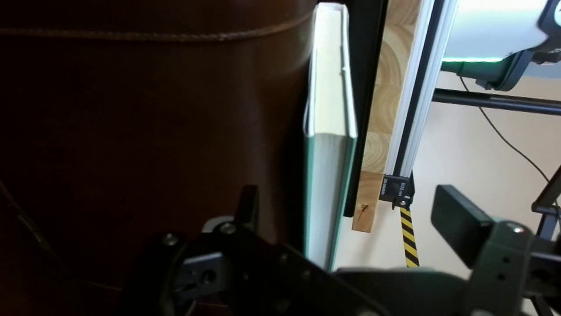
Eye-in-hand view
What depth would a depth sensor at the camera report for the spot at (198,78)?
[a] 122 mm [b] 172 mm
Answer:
[b]
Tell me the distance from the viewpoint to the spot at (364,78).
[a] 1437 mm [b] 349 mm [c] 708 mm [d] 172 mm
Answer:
[b]
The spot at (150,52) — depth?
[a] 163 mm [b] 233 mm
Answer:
[a]
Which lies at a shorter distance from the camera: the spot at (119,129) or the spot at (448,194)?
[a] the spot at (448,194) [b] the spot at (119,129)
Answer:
[a]
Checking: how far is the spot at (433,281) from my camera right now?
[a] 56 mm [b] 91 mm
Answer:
[b]
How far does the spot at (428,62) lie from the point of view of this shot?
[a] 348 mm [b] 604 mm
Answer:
[a]
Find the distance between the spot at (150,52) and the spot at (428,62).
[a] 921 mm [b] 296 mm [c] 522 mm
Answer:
[b]
